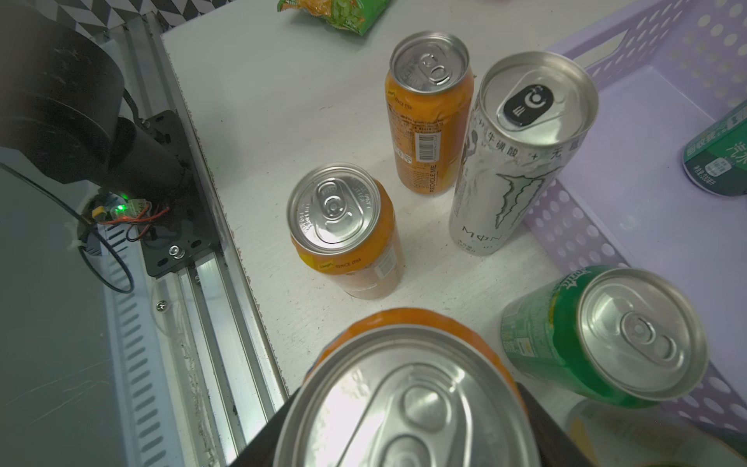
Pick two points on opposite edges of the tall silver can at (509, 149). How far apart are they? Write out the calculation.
Actual size ~ 4.9 cm
Endpoints: (469, 128), (555, 175)
Apparent size = sqrt((555 - 469)**2 + (175 - 128)**2) = 98 px
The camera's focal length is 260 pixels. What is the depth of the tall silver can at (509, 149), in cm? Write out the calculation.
Depth = focal length * actual size / apparent size = 260 * 4.9 / 98 = 13.0 cm
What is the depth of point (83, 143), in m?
0.19
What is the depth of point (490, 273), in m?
0.24
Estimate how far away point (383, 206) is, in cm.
14.8
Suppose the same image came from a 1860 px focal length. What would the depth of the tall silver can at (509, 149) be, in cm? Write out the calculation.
Depth = focal length * actual size / apparent size = 1860 * 4.9 / 98 = 93.0 cm
